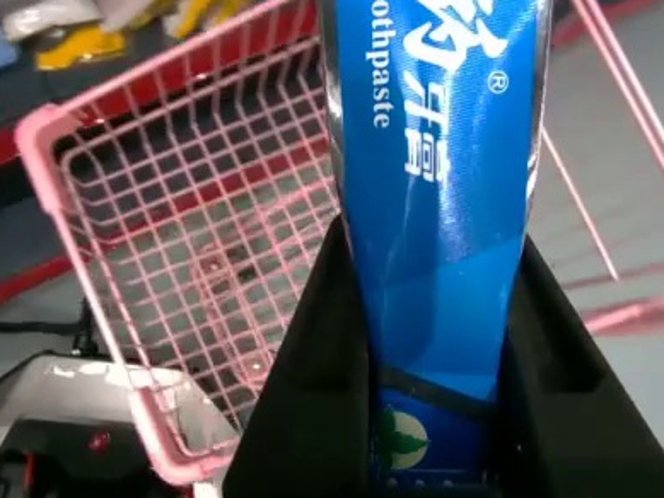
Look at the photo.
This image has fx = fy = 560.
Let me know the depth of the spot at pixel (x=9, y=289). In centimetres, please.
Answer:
It's roughly 107 centimetres from the lens.
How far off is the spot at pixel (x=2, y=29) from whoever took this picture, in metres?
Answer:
It's 0.65 metres away.
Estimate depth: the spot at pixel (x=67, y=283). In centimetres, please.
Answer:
113 centimetres.
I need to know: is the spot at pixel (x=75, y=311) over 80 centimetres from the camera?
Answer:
Yep
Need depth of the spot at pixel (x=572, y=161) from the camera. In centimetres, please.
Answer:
It's roughly 120 centimetres from the lens.
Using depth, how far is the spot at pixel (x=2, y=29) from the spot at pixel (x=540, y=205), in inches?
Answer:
The distance is about 38 inches.
